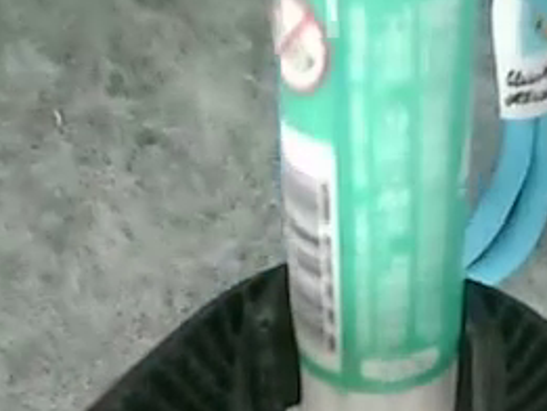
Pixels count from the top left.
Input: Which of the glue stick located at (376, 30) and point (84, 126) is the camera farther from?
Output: point (84, 126)
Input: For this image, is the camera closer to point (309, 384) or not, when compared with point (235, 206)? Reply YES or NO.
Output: YES
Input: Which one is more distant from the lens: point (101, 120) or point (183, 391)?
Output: point (101, 120)
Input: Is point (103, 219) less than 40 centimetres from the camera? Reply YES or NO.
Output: YES
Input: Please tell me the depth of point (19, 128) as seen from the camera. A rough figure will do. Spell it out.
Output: eighteen centimetres
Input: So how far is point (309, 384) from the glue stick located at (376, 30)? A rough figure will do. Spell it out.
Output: five centimetres
